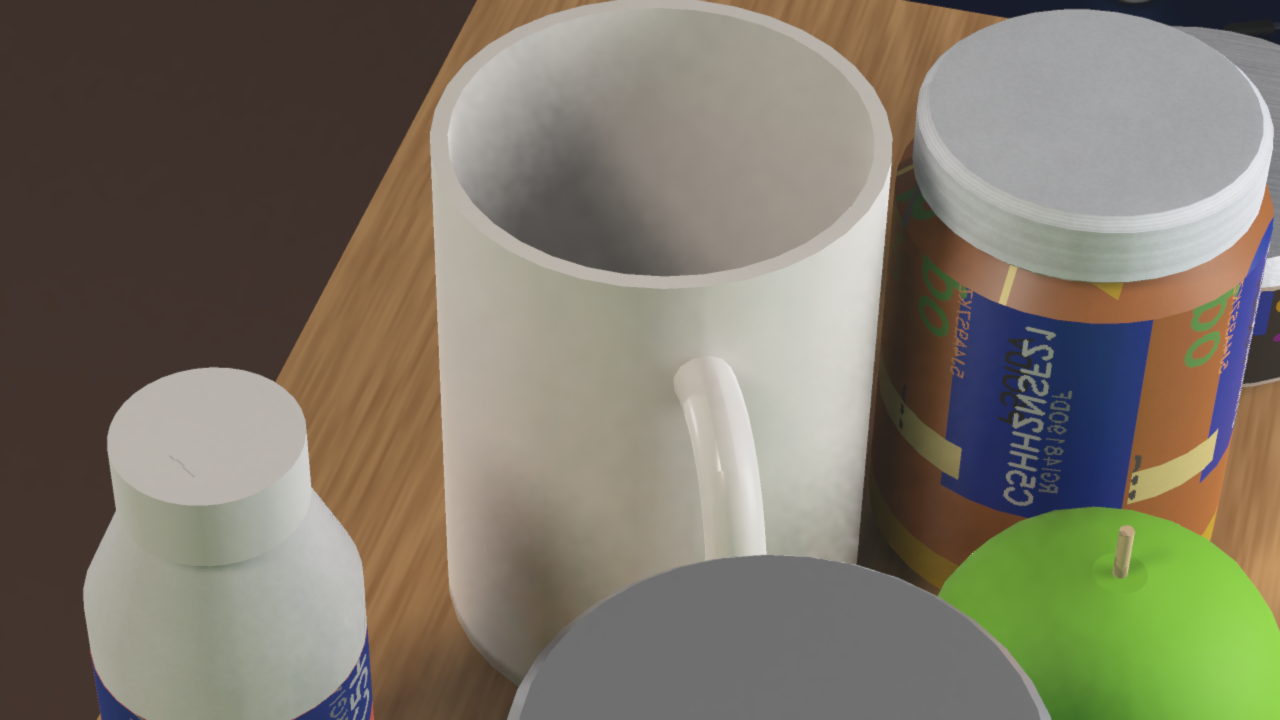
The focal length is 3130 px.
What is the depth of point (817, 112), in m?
0.555
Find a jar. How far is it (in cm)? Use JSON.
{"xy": [1067, 282], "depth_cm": 53.4}
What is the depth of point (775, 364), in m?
0.519
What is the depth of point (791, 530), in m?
0.550
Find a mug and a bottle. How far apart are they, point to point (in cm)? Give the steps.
Mug: at (644, 358), depth ≈ 51.1 cm
Bottle: at (223, 564), depth ≈ 47.1 cm
Difference across the image ≈ 7.1 cm
Depth difference = 51.1 - 47.1 = 4.0 cm
Straight-line distance = √(difference across the image² + depth difference²) = √(7.1² + 4.0²) = 8.1 cm
